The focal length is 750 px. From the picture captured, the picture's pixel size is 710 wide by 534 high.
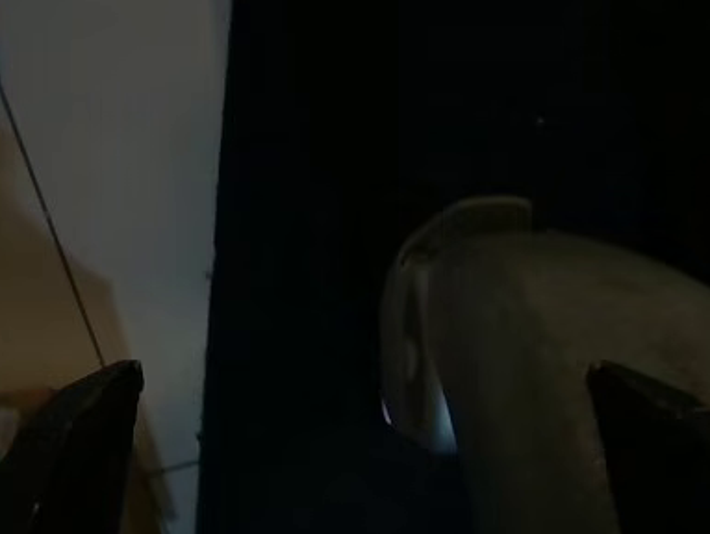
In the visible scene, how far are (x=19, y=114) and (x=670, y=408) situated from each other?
19.93 inches

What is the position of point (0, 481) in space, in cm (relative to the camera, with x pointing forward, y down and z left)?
(7.4, 2.3, 3.8)

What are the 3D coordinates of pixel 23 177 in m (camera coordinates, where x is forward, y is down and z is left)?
(0.505, -0.063, 0.233)

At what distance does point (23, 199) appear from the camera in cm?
50.7

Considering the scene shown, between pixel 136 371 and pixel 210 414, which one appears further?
pixel 210 414

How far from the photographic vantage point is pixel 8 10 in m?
0.483

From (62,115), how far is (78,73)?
0.032 meters

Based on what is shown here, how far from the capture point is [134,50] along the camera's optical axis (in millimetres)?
504

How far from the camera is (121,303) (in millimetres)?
534

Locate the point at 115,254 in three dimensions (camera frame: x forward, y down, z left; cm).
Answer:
(52.9, -0.8, 17.5)

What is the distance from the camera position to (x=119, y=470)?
0.098m

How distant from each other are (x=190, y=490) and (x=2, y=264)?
230 mm

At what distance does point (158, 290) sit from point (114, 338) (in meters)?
0.049

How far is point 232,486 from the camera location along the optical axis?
22.99 inches

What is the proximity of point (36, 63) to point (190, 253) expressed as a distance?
16.7cm

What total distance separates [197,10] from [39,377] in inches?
11.32

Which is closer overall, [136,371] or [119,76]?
[136,371]

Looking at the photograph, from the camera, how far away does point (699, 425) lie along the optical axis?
86 millimetres

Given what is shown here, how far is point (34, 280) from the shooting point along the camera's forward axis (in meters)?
0.517

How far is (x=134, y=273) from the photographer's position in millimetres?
534

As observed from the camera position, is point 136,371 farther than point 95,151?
No
